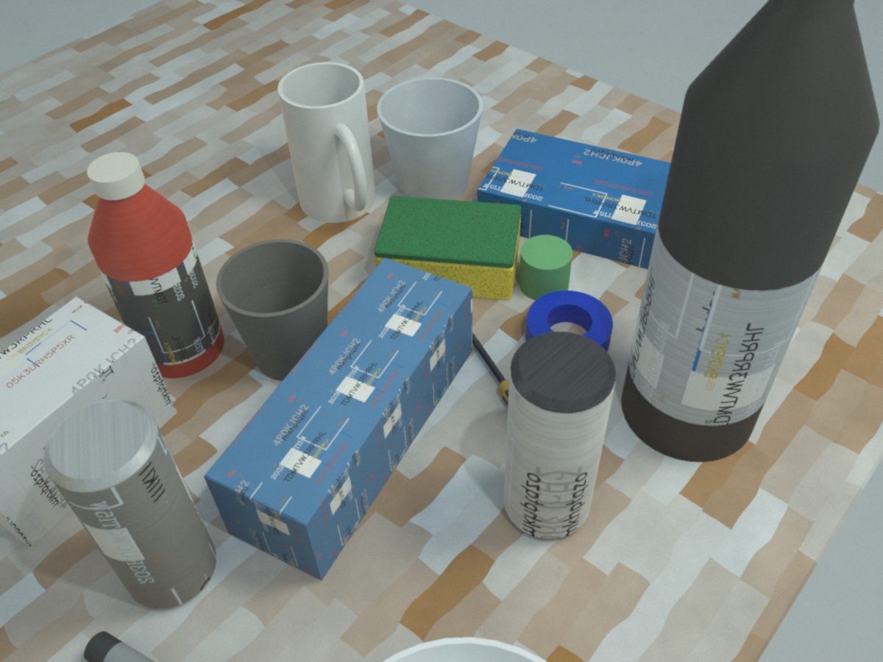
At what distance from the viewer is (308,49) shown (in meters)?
0.902

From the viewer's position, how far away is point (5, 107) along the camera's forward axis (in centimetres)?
84.2

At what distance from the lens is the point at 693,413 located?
50.2 centimetres

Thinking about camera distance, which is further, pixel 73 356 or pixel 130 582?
pixel 73 356

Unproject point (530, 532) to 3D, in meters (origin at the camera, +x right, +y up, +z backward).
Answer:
(0.053, -0.119, -0.497)

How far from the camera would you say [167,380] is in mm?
595

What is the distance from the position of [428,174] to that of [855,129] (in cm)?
37.6

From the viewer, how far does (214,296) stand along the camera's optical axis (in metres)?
0.652

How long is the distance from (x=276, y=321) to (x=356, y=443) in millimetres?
106

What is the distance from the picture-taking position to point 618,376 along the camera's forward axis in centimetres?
58.6

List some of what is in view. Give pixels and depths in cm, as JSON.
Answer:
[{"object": "cup", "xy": [275, 290], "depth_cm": 59.9}, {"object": "cylinder", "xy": [544, 265], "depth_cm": 61.5}]

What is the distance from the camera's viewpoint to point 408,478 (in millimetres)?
535

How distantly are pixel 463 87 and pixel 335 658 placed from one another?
460mm

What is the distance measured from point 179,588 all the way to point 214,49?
638mm

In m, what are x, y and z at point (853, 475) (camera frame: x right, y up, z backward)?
(0.260, -0.091, -0.527)

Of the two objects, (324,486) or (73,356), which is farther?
(73,356)

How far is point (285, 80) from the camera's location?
65.5cm

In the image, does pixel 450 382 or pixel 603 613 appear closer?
pixel 603 613
